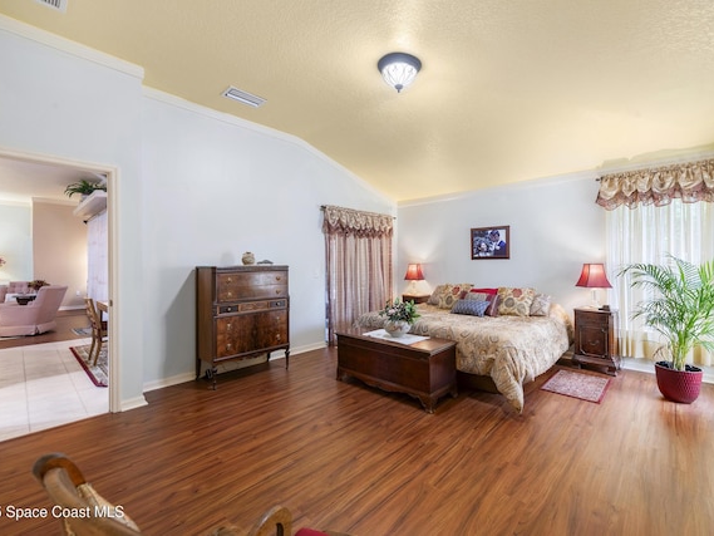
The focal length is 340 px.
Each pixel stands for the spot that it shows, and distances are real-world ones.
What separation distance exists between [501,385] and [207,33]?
12.5ft

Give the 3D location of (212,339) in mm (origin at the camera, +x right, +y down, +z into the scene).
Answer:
(-1518, 753, 3569)

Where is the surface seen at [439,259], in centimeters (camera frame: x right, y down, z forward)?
(146, -15, 596)

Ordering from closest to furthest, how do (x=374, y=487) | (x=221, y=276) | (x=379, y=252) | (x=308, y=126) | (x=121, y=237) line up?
(x=374, y=487)
(x=121, y=237)
(x=221, y=276)
(x=308, y=126)
(x=379, y=252)

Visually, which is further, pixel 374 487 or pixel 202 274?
pixel 202 274

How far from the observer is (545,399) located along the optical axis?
3.28 metres

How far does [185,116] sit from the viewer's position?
147 inches

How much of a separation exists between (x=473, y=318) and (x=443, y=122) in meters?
2.35

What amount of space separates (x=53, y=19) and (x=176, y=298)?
2.51 m

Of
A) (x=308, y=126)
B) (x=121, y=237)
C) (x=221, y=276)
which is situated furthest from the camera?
(x=308, y=126)

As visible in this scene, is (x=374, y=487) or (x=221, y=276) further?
(x=221, y=276)

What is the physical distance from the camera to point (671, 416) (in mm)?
2890

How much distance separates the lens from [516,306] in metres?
4.37

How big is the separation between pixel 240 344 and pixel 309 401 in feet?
3.49

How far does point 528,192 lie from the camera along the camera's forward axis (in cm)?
494

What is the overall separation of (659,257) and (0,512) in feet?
19.6

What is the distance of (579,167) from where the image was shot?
4382 millimetres

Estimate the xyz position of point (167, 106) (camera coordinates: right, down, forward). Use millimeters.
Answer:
(-2004, -1712, 3590)

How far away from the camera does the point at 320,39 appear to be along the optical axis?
9.06 feet

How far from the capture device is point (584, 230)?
4467mm

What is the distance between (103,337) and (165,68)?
324 cm

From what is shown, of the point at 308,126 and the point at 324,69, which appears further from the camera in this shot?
the point at 308,126

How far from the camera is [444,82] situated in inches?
125
